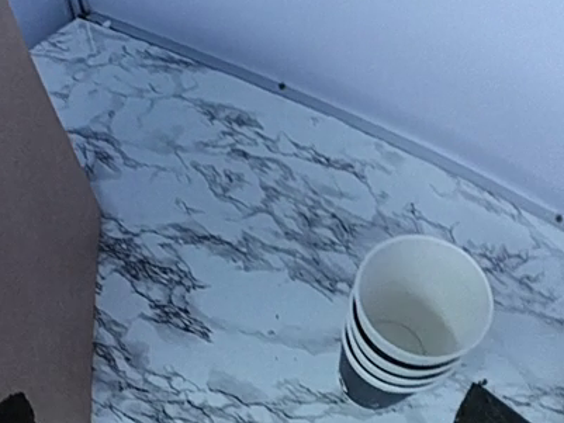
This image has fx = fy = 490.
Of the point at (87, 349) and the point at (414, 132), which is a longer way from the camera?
The point at (414, 132)
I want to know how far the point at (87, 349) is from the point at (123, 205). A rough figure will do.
0.17 metres
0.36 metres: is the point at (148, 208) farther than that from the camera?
Yes
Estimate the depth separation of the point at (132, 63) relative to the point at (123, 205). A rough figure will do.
0.15 metres
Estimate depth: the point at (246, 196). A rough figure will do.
0.53 metres
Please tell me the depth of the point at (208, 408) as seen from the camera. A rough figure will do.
0.39 metres
